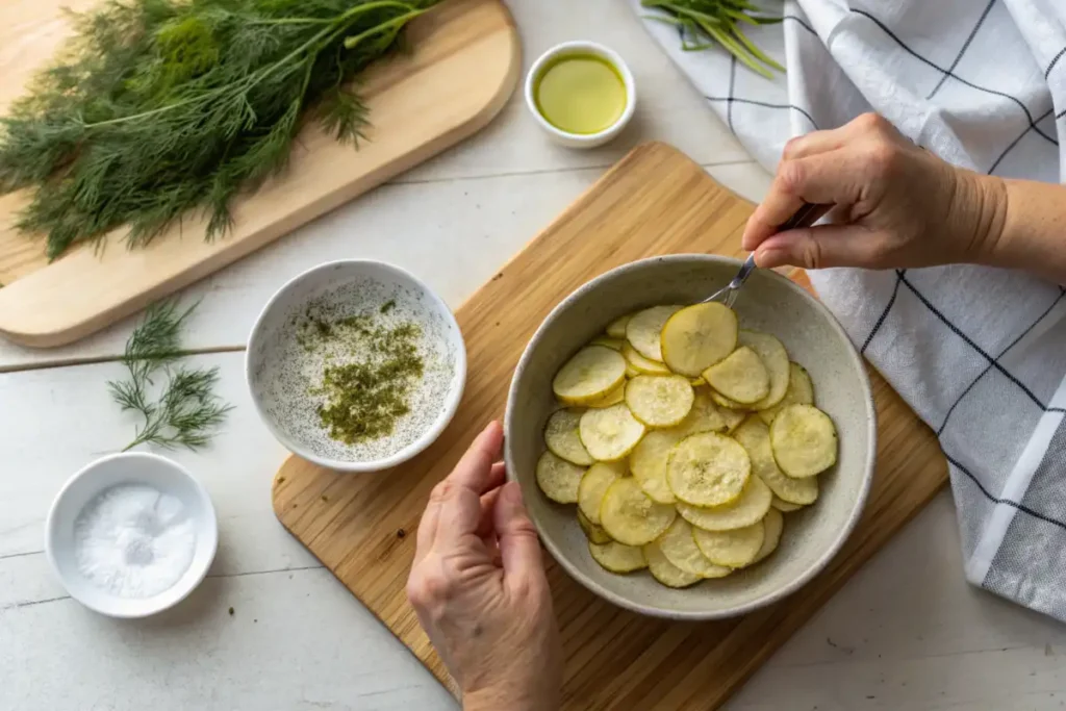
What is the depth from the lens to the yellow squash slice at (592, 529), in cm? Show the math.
Edges: (577, 509), (606, 544)
Physical size across the line of sight ≈ 2.6 cm
Apparent size = √((606 − 577)² + (544 − 509)²) = 45 px
Focal length ≈ 1500 px
Depth = focal length × physical size / apparent size = 1500 × 2.6 / 45 = 86.7 cm
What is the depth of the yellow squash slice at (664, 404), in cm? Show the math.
Edges: (625, 400), (694, 400)
Physical size across the line of sight ≈ 3.9 cm
Apparent size = 694 − 625 = 69 px
Depth = focal length × physical size / apparent size = 1500 × 3.9 / 69 = 84.8 cm
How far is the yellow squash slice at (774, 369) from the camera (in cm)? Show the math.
Edges: (751, 330), (768, 409)
Physical size across the line of sight ≈ 4.7 cm
Apparent size = √((768 − 751)² + (409 − 330)²) = 81 px
Depth = focal length × physical size / apparent size = 1500 × 4.7 / 81 = 87.0 cm
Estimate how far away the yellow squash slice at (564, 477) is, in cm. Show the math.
Edges: (536, 468), (579, 488)
Physical size across the line of sight ≈ 2.7 cm
Apparent size = √((579 − 536)² + (488 − 468)²) = 47 px
Depth = focal length × physical size / apparent size = 1500 × 2.7 / 47 = 86.2 cm
